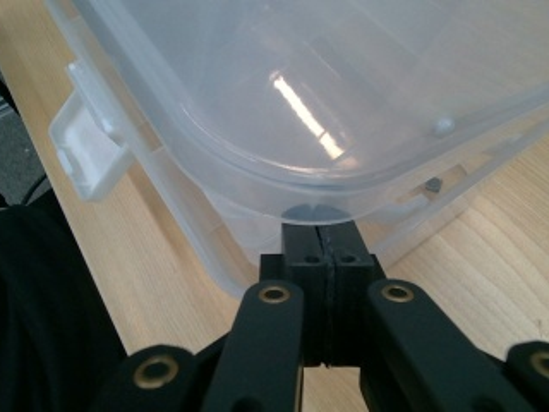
how far between pixel (175, 344) and pixel (474, 316)
(A) 10.9 centimeters (B) 19.0 centimeters
(B) 19.0 centimeters
i need the depth for pixel (175, 344)
(A) 24.5 centimeters (B) 12.8 centimeters
(A) 24.5 centimeters
What's the depth of pixel (62, 69) in this frame?
(A) 57.6 centimeters (B) 36.2 centimeters
(B) 36.2 centimeters
Estimate the camera's range to pixel (146, 266).
(A) 26.5 centimeters (B) 44.8 centimeters (C) 128.0 centimeters (D) 75.7 centimeters
(A) 26.5 centimeters
Am I right that pixel (36, 175) is closer to the camera than pixel (66, 282), or not?
(A) No (B) Yes
(A) No
How far does the camera sit from pixel (474, 316)?
(A) 11.3 centimeters (B) 22.5 centimeters
(B) 22.5 centimeters
How far does the camera sit from pixel (470, 193)?
(A) 25.6 centimeters (B) 14.4 centimeters (C) 4.6 centimeters (D) 8.1 centimeters
(A) 25.6 centimeters
